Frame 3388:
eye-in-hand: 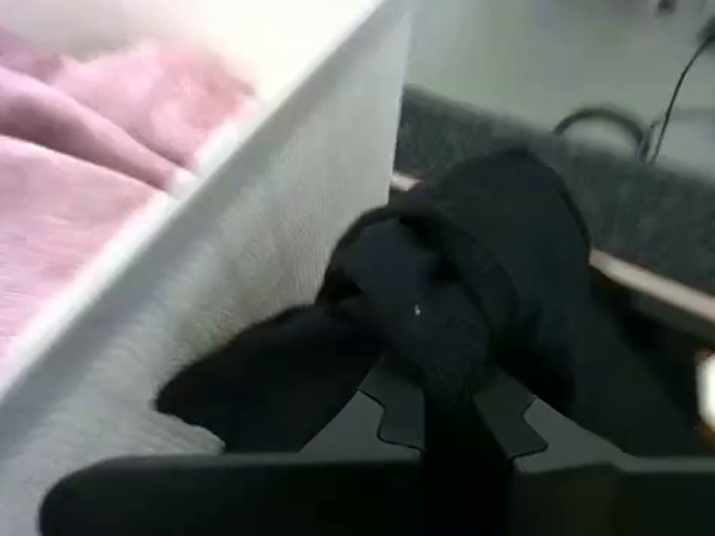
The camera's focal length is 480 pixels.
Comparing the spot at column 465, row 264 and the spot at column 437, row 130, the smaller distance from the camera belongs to the spot at column 465, row 264.
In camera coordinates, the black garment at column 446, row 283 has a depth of 9.6 cm.
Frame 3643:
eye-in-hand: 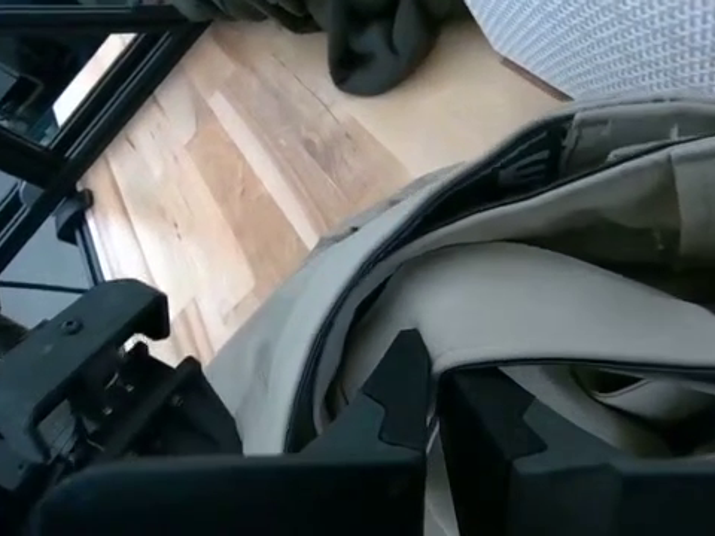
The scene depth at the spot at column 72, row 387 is 14.7 cm.
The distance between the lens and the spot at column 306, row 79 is 40.7 cm.
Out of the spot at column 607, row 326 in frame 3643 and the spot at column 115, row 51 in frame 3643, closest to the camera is the spot at column 607, row 326 in frame 3643.
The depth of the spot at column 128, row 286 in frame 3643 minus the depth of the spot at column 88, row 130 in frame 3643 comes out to -38.4 cm.
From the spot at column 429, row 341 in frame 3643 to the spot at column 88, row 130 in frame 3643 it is 57.3 cm.
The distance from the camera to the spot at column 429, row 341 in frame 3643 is 9.8 cm.
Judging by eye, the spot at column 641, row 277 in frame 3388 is 32.9 cm from the camera.
